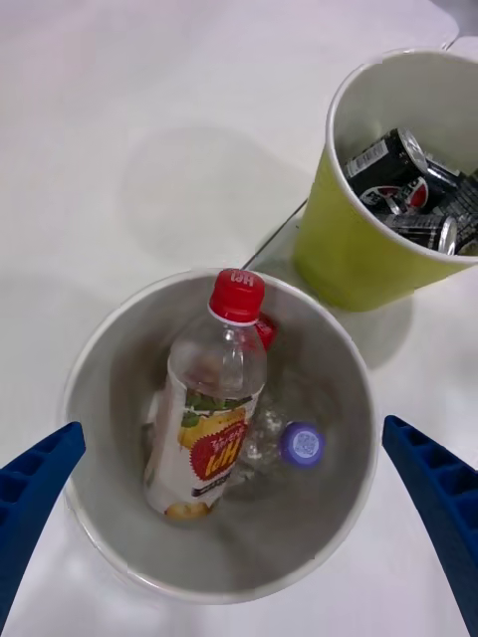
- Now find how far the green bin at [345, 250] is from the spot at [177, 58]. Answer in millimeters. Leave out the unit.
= 458
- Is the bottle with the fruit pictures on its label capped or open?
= Capped
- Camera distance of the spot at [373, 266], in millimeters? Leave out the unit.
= 365
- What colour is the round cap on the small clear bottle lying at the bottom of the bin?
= Bluish purple
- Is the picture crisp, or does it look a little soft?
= It looks a little soft, with fine details such as the small label print blurred.
